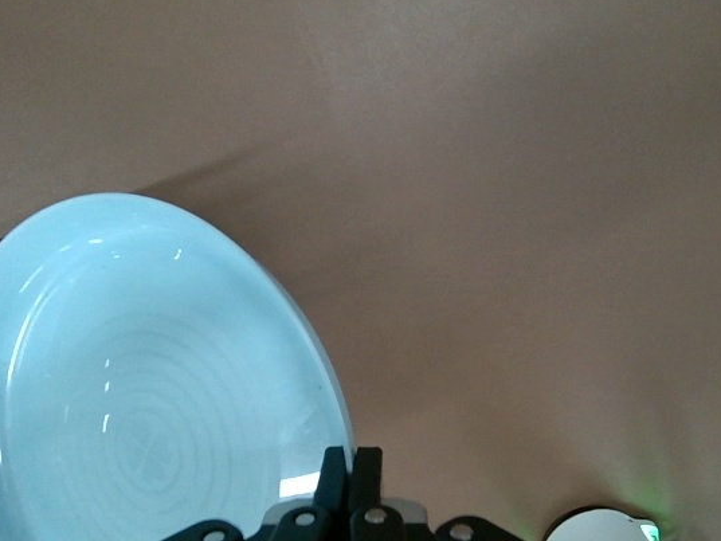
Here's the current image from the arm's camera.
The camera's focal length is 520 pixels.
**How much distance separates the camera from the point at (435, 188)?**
22.4 in or so.

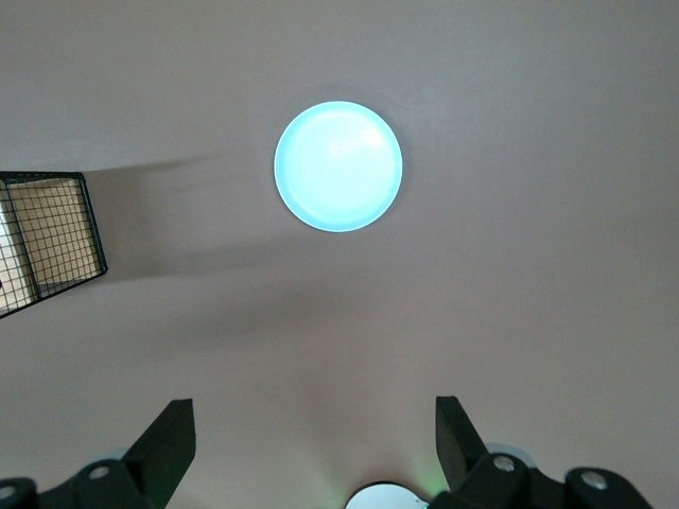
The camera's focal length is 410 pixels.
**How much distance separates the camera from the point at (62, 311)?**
26.2 in or so.

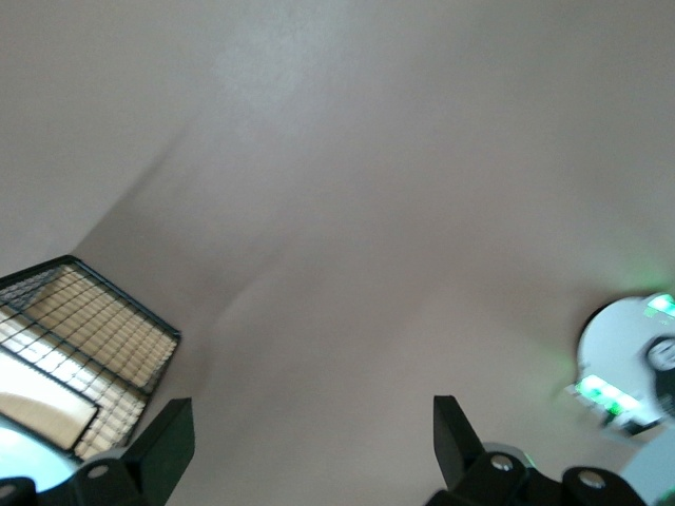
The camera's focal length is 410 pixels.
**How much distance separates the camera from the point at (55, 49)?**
16.6 in or so.

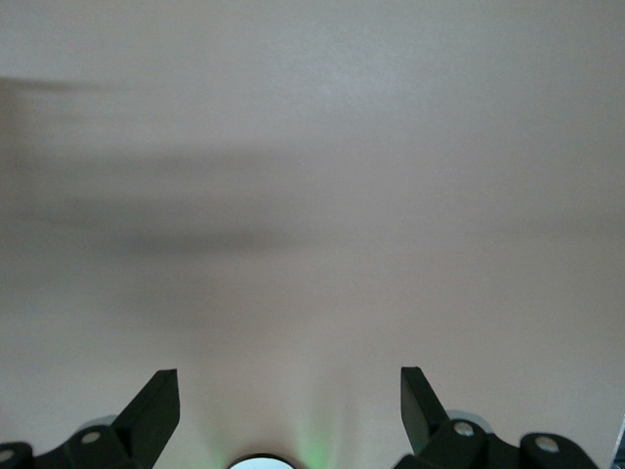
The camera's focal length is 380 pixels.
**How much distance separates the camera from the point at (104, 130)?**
18.7 in or so.

